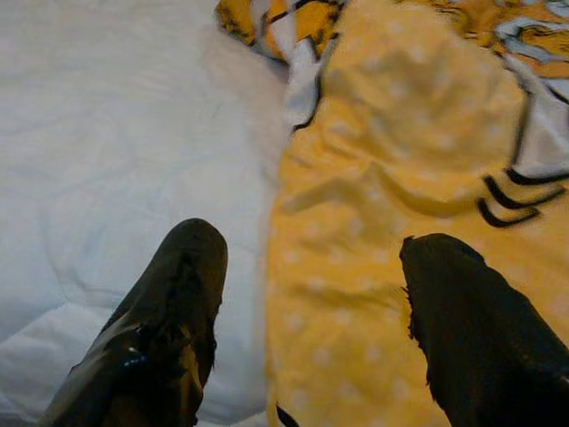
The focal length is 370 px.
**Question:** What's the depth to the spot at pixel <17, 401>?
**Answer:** Around 27.7 cm.

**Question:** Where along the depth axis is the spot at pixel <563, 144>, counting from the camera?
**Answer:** Around 23.7 cm.

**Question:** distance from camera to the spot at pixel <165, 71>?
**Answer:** Around 47.8 cm.

